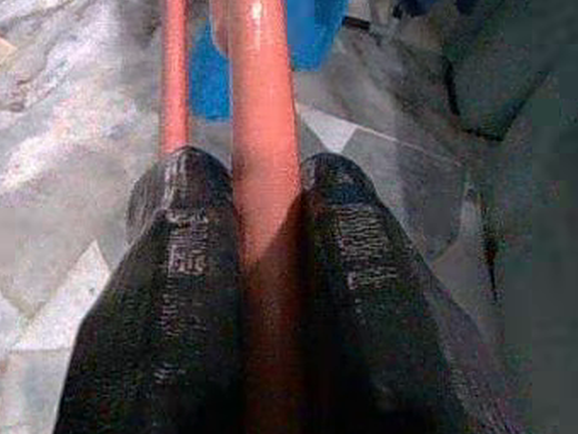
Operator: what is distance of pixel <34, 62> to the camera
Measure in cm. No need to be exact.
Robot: Somewhere near 106 cm.
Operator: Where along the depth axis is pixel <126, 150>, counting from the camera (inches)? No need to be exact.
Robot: It's roughly 40 in from the lens.
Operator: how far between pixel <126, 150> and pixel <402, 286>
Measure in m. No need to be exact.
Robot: Somewhere around 1.00 m.
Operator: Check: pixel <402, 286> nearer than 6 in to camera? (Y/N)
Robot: Y
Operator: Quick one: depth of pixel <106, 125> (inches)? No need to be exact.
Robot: Roughly 41 in.
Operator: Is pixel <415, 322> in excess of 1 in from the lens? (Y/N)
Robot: Y
